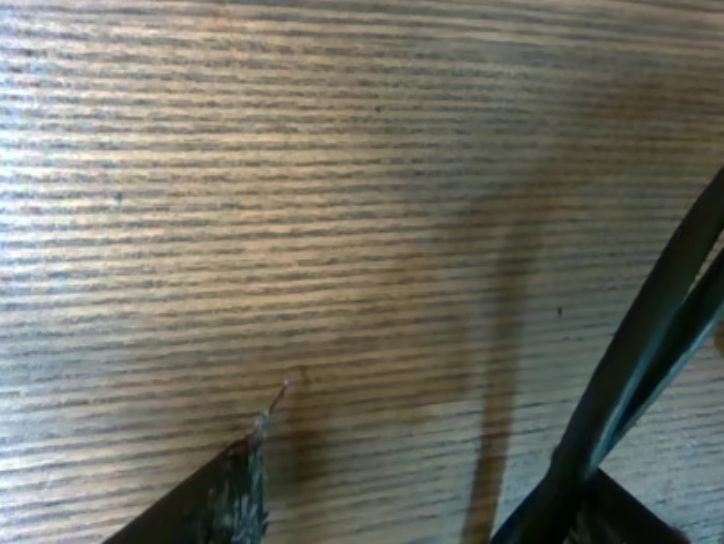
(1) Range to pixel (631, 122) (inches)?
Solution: 4.0 inches
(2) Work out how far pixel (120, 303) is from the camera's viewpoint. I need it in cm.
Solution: 8.8 centimetres
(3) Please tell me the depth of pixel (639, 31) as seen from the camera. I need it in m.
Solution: 0.097 metres
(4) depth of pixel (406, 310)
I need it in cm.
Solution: 10.0 centimetres
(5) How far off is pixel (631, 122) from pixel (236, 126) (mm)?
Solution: 69 millimetres
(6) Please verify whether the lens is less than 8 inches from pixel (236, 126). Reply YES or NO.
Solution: YES
